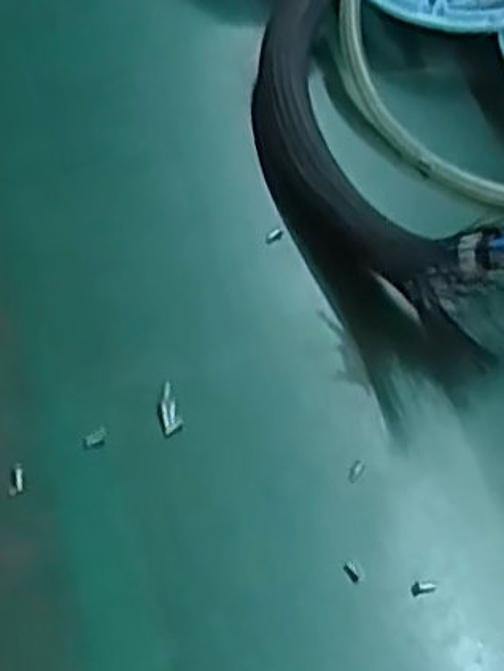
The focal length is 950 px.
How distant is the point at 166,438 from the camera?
0.977 feet

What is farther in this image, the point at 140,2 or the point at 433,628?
the point at 140,2

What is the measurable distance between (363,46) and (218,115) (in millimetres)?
77

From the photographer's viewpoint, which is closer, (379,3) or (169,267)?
(169,267)

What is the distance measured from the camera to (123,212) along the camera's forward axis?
0.35 m

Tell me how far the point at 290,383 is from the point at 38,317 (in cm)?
8.5

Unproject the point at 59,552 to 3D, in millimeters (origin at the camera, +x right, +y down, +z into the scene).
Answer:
(-55, 63, 270)

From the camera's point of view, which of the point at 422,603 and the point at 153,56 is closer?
the point at 422,603

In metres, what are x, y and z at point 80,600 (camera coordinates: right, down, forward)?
(-0.048, 0.074, 0.263)

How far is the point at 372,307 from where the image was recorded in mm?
329

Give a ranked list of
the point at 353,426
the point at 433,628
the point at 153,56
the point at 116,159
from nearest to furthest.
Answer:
the point at 433,628 < the point at 353,426 < the point at 116,159 < the point at 153,56

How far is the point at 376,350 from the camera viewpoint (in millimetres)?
324

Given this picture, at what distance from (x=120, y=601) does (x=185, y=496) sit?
0.04 m

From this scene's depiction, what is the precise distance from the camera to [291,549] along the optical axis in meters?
0.28

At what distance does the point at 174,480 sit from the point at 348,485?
0.179ft

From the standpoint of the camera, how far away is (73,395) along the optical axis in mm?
299

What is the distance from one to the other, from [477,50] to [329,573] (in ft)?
0.84

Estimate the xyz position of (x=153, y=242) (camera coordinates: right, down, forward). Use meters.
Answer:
(-0.035, -0.033, 0.339)

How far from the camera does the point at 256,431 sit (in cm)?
30.1

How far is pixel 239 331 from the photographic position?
0.32m

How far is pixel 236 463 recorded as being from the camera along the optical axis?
294mm

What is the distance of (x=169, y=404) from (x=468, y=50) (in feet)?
0.74

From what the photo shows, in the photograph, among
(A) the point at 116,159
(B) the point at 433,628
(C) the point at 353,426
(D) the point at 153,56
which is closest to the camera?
(B) the point at 433,628
